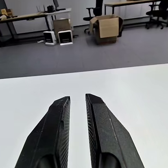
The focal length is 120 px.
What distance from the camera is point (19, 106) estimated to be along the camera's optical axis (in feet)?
1.092

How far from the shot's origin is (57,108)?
2.92 inches

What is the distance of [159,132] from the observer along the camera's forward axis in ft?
0.817

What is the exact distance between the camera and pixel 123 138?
0.193ft

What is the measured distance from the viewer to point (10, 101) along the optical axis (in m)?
0.353

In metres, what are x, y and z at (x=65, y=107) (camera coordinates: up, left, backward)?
(-0.015, 0.012, -0.077)

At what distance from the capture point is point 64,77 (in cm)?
44.8

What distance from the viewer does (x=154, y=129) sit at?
0.255 m

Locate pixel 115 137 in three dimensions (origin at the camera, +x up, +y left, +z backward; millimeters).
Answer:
(-25, -15, -59)

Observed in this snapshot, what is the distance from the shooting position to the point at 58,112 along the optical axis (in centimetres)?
7.0

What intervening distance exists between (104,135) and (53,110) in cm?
3.3
